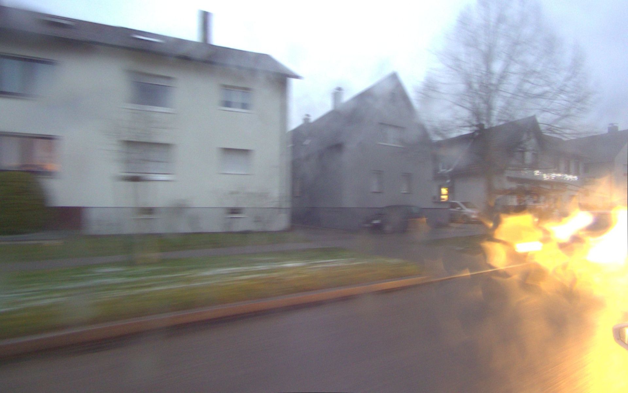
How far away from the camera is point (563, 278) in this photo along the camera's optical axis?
22.1ft

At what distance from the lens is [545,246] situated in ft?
23.1

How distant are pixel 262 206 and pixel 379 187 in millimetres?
7537

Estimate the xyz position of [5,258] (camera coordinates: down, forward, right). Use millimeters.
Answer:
(1445, 8137, -7870)

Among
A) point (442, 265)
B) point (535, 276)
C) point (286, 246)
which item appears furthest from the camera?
point (286, 246)

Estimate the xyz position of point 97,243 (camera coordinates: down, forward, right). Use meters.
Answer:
(1.33, 9.98, -6.78)

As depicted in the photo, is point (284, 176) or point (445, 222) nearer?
point (284, 176)

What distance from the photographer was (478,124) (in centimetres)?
1317

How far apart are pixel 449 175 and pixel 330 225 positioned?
17925 mm

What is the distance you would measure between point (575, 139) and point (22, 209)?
747 inches

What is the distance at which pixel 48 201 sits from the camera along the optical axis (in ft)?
37.1

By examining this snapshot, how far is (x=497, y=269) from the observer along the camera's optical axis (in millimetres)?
7859

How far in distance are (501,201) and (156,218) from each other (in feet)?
81.9

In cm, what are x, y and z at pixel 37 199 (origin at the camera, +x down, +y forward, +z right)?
(3, 1058, -916)

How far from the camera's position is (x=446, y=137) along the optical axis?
14886mm

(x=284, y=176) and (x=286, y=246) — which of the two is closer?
(x=286, y=246)

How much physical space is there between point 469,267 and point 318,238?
590 centimetres

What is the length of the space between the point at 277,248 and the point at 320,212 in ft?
35.4

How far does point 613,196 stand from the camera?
38.9 m

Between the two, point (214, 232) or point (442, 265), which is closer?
point (442, 265)

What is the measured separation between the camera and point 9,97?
458 inches

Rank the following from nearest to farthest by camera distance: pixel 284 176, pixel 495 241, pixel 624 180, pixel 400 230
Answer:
1. pixel 495 241
2. pixel 284 176
3. pixel 400 230
4. pixel 624 180

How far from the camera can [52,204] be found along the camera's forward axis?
12.1 metres
